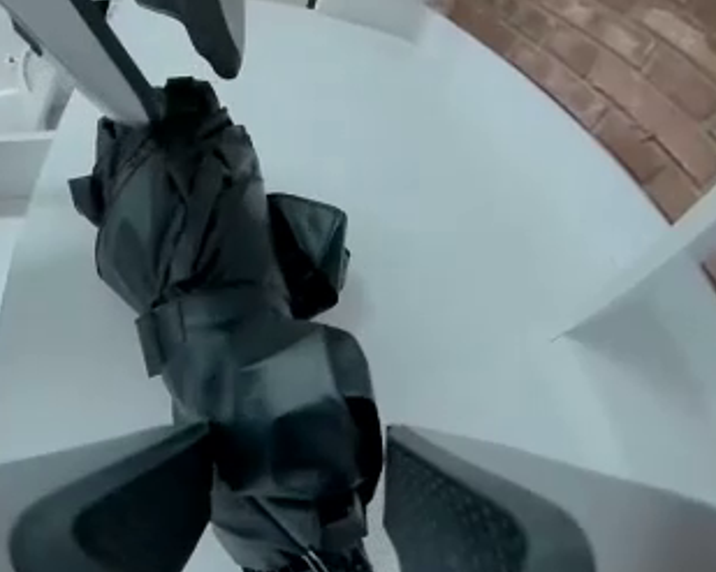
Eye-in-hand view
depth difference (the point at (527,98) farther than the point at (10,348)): 0.361 metres
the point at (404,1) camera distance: 0.604 metres
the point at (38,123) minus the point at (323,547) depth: 0.442 metres
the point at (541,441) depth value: 0.230 metres
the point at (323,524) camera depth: 0.082 metres
